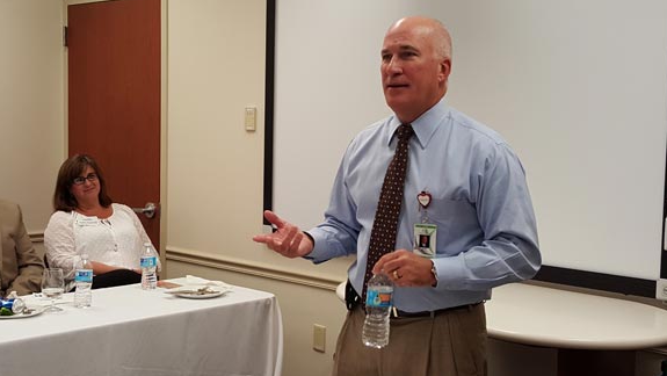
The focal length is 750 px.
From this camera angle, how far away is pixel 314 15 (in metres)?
3.85

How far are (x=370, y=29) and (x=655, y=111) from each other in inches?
55.1

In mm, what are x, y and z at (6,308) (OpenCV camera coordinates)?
(-1205, 442, 2710)

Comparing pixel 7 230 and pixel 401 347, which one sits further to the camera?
pixel 7 230

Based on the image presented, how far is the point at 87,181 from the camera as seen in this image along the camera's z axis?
12.9 ft

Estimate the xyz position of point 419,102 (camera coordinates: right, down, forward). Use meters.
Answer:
(0.24, -0.24, 2.09)

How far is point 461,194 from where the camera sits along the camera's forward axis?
6.61 ft

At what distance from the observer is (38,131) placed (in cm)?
527

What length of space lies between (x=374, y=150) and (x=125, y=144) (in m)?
3.11

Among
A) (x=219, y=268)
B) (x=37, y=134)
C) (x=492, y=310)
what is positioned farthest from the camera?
(x=37, y=134)

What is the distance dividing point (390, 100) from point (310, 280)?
2.01 metres

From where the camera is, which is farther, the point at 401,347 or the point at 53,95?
the point at 53,95

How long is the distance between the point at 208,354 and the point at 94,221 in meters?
1.24

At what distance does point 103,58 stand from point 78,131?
583 millimetres

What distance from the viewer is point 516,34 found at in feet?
10.2

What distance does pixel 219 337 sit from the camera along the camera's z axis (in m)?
3.11

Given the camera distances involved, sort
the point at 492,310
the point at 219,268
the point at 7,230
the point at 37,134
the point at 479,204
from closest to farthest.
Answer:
the point at 479,204
the point at 492,310
the point at 7,230
the point at 219,268
the point at 37,134

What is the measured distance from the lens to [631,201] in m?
2.84

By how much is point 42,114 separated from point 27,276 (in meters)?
1.94

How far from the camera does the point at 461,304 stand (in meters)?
2.02

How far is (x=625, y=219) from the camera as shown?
9.37 ft

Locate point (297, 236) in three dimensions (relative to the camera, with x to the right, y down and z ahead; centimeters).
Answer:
(-10, 13, 208)

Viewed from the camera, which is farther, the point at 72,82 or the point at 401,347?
the point at 72,82
